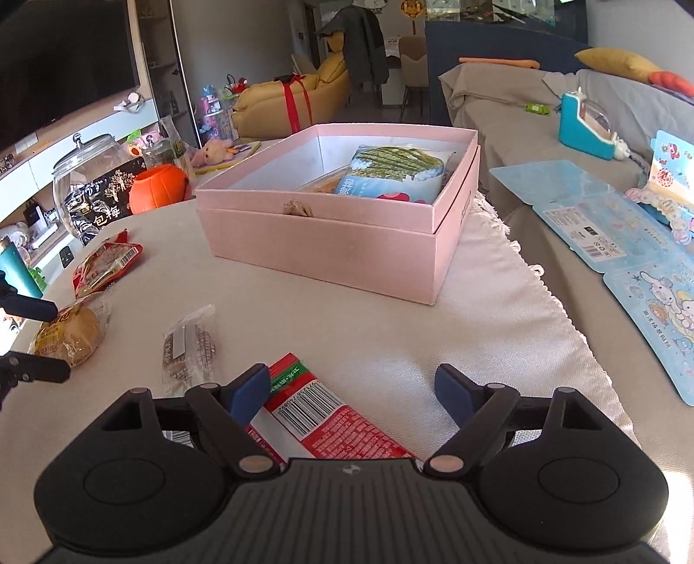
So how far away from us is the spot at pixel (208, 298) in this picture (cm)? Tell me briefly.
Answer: The depth is 22.6 cm.
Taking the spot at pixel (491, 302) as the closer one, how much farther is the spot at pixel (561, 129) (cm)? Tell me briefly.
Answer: 46.9 cm.
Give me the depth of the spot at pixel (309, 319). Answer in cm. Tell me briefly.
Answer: Somewhere near 19.8 cm.
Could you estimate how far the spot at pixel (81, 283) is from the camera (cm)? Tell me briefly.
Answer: The camera is 25.7 cm from the spot at pixel (81, 283).
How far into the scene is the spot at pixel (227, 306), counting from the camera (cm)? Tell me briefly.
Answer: The depth is 21.7 cm.
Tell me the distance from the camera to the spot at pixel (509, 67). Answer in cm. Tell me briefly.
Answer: About 113.6 cm.
